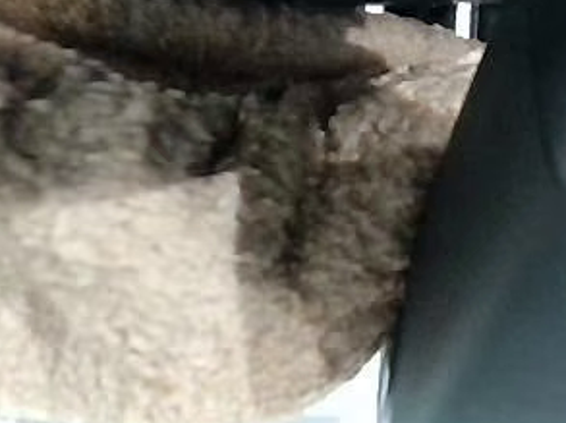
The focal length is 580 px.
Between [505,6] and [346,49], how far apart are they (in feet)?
0.070

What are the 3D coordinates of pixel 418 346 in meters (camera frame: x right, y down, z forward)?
(0.017, 0.017, 0.073)

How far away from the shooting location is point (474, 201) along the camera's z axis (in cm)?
6.5

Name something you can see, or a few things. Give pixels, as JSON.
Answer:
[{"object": "cloth", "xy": [55, 250]}]

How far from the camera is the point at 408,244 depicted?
0.072 metres

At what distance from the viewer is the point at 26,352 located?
81 mm

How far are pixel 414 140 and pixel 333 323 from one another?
0.025 meters

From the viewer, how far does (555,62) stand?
53 millimetres

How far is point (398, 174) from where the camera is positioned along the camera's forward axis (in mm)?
71

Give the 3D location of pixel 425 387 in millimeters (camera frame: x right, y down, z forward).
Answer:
(18, 22, 74)

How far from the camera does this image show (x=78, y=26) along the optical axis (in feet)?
0.242

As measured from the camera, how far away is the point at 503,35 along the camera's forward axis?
62 mm

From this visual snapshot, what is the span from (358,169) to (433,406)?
0.031m

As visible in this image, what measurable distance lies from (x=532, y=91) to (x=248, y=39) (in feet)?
0.117

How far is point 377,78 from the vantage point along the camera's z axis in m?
0.076
